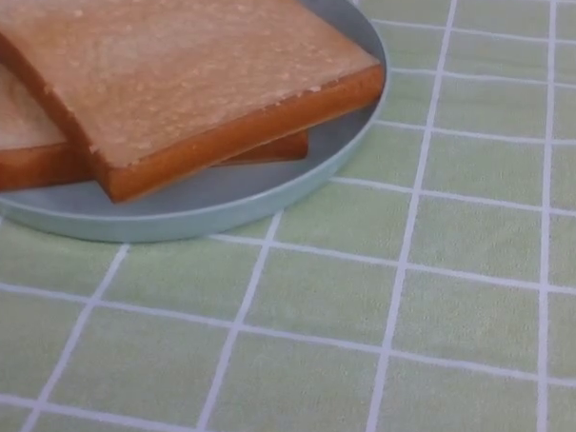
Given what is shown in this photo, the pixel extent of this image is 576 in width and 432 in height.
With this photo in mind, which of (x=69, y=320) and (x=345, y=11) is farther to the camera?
(x=345, y=11)

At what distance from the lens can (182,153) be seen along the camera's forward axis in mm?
292

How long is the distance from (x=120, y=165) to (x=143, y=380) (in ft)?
0.23

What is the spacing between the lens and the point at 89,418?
25.3 cm

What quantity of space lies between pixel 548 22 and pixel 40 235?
25.5cm

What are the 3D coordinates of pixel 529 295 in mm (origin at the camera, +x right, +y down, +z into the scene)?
(80, 26, 284)

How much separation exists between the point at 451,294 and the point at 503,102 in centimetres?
11.3

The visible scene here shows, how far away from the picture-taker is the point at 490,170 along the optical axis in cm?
33.0

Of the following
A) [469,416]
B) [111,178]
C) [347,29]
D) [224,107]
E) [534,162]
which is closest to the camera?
[469,416]

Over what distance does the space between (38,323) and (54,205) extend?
0.172 ft

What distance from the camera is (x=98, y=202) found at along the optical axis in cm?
31.7

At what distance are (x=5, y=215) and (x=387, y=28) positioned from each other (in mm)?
197

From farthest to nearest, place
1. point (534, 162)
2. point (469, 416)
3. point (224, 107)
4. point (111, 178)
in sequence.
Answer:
point (534, 162) > point (224, 107) > point (111, 178) > point (469, 416)

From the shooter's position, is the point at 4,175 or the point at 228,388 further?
the point at 4,175

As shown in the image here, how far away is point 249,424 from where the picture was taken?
9.86 inches

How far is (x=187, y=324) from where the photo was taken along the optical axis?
0.911 ft

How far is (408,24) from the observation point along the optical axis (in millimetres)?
411

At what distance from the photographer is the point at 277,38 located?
336 millimetres

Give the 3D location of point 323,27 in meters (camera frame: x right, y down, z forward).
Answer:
(0.014, -0.075, 0.342)

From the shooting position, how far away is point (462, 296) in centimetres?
28.4

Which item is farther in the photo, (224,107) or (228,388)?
(224,107)

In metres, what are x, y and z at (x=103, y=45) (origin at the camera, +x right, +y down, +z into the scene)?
(-0.069, -0.064, 0.329)

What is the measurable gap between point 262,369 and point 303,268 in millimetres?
44
